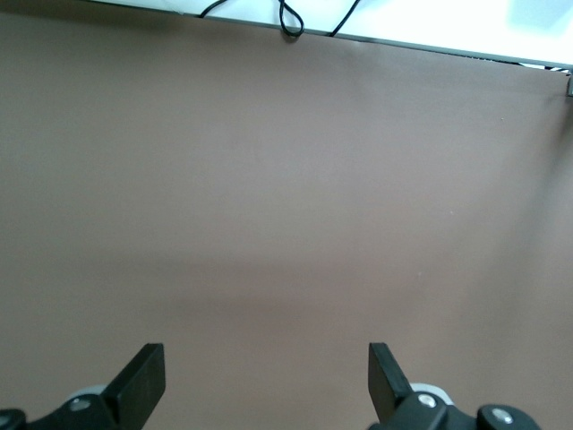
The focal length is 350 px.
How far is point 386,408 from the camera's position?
4.79 inches

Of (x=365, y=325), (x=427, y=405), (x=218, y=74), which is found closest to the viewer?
(x=427, y=405)

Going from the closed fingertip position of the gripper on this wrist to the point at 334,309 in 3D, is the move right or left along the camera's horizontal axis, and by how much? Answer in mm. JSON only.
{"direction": "right", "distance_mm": 91}

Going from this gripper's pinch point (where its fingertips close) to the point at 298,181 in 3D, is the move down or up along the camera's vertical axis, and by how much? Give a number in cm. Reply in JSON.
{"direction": "up", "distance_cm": 12.8}

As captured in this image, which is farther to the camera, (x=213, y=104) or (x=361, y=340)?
(x=361, y=340)

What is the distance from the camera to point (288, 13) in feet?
1.952

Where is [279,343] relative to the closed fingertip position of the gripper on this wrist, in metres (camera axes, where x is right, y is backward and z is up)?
(-0.007, -0.452, -0.159)

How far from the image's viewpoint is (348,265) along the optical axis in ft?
2.040

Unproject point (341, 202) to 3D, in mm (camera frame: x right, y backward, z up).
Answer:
(92, -615, 28)

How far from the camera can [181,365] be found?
601mm

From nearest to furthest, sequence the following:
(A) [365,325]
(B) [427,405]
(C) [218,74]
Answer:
(B) [427,405], (C) [218,74], (A) [365,325]

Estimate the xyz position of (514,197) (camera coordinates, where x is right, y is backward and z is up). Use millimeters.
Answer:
(423, -647, 40)

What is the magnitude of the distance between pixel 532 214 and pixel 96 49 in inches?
32.59

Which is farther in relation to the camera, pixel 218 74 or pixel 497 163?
pixel 497 163

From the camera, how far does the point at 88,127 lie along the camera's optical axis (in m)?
0.569

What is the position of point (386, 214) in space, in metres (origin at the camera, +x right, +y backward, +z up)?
(0.175, -0.624, 0.008)

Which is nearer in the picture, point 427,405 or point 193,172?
point 427,405

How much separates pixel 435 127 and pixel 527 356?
0.475m

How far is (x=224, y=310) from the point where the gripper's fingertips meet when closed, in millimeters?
462

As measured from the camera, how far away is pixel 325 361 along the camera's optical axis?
626mm

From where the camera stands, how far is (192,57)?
580mm

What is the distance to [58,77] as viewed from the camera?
0.561 meters

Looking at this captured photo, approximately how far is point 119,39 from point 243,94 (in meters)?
0.221

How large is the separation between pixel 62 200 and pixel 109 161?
3.95 inches

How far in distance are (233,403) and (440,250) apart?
1.530 ft

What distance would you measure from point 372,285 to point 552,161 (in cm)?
41.9

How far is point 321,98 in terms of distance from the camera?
604 millimetres
